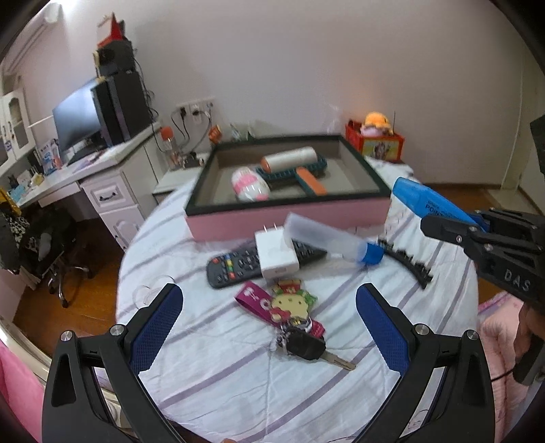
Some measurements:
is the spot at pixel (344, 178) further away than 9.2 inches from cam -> Yes
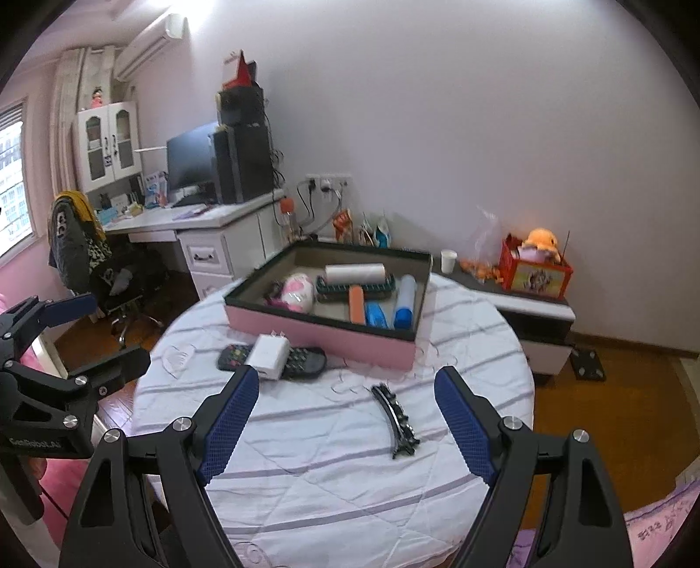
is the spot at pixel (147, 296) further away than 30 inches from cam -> Yes
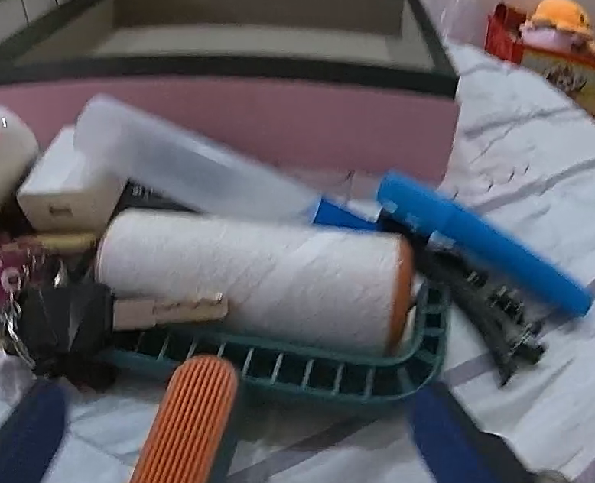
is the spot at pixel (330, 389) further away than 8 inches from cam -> No
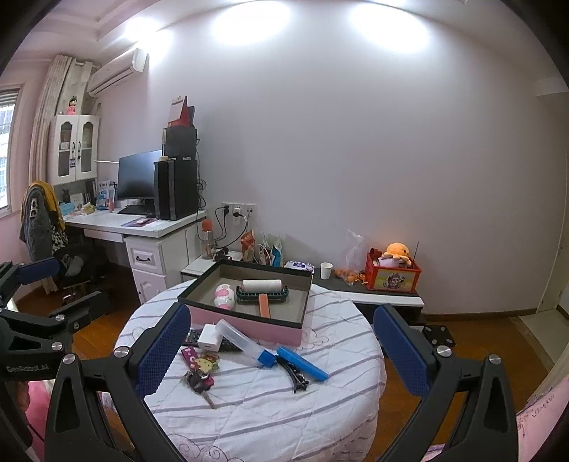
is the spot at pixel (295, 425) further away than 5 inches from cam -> Yes
